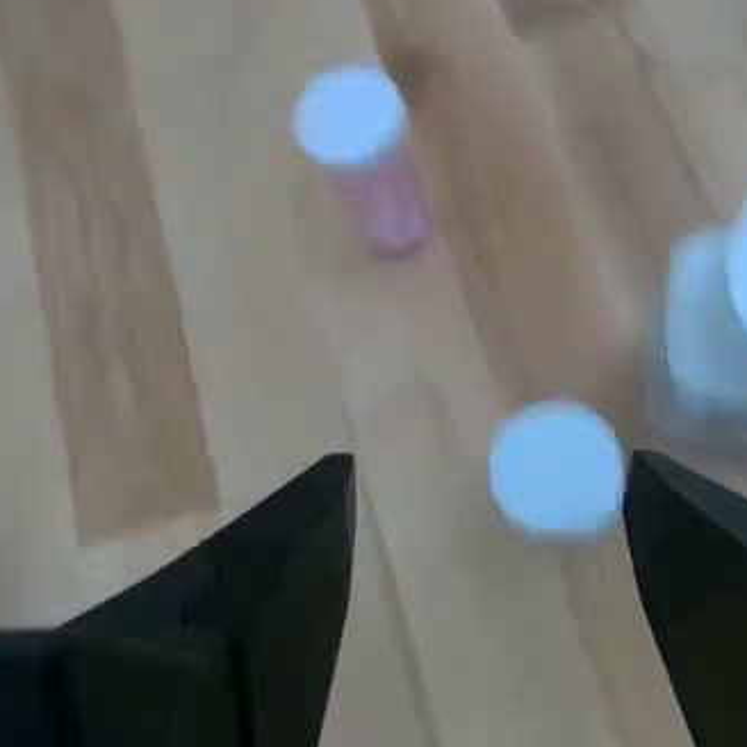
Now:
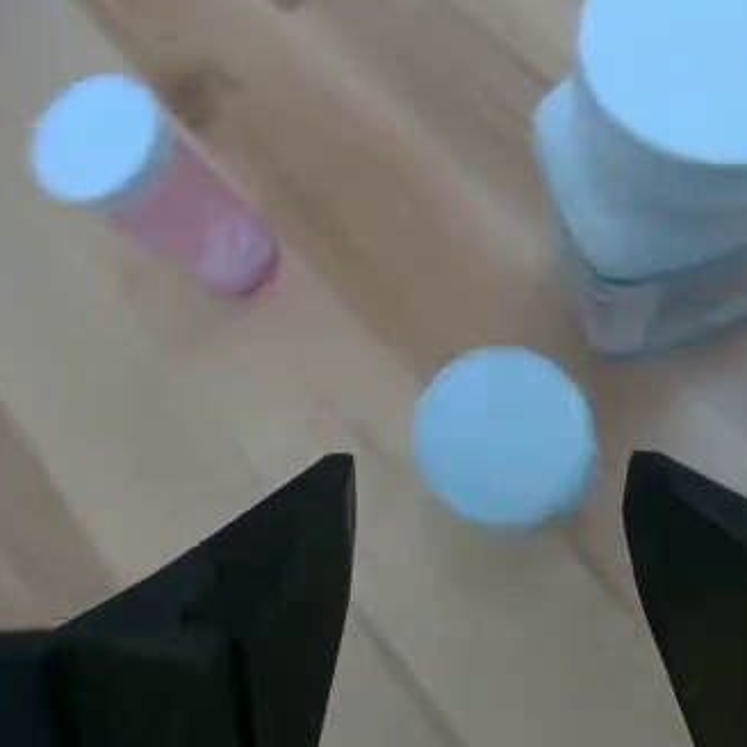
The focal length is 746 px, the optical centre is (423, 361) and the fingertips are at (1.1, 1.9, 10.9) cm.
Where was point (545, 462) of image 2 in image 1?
[582, 505]
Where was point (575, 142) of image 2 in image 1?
[698, 294]
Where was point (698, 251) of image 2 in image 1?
out of view
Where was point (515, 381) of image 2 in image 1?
[577, 440]
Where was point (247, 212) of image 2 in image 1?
[423, 197]
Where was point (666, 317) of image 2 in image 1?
[710, 427]
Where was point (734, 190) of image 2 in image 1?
out of view
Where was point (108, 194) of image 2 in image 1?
[340, 162]
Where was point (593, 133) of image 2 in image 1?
[714, 299]
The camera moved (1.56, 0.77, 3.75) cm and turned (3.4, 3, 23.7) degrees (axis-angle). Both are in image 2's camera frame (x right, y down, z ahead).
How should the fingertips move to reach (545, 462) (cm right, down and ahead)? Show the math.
In image 1: (582, 505)
Lens distortion: small
Without the rotation = (582, 505) rotated by (-3.4, -3, -23.7) degrees = (597, 480)
Disparity in x = 597 - 545 = 52 px
Pixels from centre = 597 - 423 = 174 px
Depth = (focal length · move right - pixels from centre · move ahead) / disparity = (746 · 1.56 - 174 · 3.75) / 52 = (1163.76 - 652.5) / 52 = 511.26 / 52 = 9.8 cm
Right of the camera = (x - centre x) · depth / focal length = (545 - 423) · 9.8 / 746 = 1.6 cm
Down from the camera = (y - centre y) · depth / focal length = (462 - 361) · 9.8 / 746 = 1.3 cm
From the fingertips = (right, down, depth) - fingertips = (1.6, 1.3, 9.8) - (1.1, 1.9, 10.9) = (0.5, -0.6, -1.1) cm
Is that point where the fingertips would close? yes
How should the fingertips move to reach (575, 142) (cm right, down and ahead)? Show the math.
In image 1: (698, 294)
Lens distortion: small
Without the rotation = (698, 294) rotated by (-3.4, -3, -23.7) degrees = (614, 244)
Disparity in y = 244 - 142 = 102 px
Pixels from centre = 244 - 361 = -117 px
Depth = (focal length · move down - pixels from centre · move ahead) / disparity = (746 · 0.77 - (-117) · 3.75) / 102 = (574.42 - (-438.75)) / 102 = 1013.17 / 102 = 9.9 cm
Right of the camera = (x - centre x) · depth / focal length = (575 - 423) · 9.9 / 746 = 2.0 cm
Down from the camera = (y - centre y) · depth / focal length = (142 - 361) · 9.9 / 746 = -2.9 cm
From the fingertips = (right, down, depth) - fingertips = (2.0, -2.9, 9.9) - (1.1, 1.9, 10.9) = (0.9, -4.8, -1.0) cm
Is that point where the fingertips would close? no
